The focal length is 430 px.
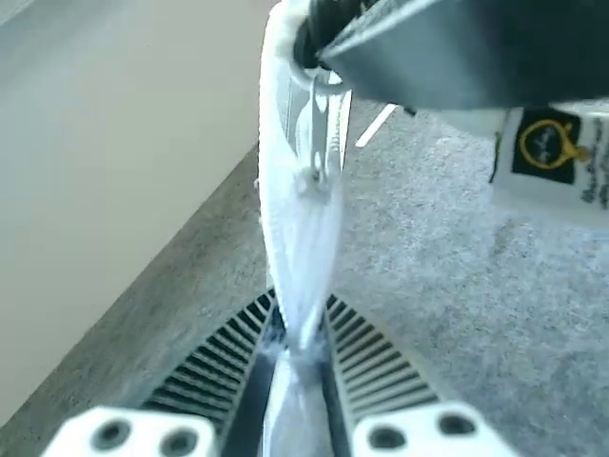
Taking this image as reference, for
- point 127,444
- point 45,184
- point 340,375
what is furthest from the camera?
point 45,184

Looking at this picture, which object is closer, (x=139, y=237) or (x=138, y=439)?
(x=138, y=439)

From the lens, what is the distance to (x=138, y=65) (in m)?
0.43

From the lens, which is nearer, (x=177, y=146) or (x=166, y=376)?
(x=166, y=376)

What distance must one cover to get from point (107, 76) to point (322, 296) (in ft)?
1.27

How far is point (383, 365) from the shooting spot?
3.55 inches

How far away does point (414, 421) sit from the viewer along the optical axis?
0.07 m

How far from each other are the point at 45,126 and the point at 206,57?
0.18 metres

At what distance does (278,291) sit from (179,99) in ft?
1.34

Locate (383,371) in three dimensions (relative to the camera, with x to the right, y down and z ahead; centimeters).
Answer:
(1.6, 3.0, 8.9)

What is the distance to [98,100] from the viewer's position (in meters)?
0.41

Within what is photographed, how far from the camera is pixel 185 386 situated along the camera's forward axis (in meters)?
0.09

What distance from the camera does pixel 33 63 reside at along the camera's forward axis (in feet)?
1.22

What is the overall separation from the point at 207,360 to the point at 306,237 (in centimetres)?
4.6

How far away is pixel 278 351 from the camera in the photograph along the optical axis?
0.11 m

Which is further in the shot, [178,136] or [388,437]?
[178,136]

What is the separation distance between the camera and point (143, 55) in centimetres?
43.3

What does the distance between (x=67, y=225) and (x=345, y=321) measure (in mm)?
397

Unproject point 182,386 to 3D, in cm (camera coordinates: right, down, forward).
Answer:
(-2.5, 3.2, 8.7)

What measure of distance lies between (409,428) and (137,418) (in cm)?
4.6

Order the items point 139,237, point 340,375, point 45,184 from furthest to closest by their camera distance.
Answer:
1. point 139,237
2. point 45,184
3. point 340,375

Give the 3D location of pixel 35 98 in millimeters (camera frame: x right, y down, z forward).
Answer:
(-236, -111, 377)

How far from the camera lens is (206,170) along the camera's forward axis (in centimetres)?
52.1
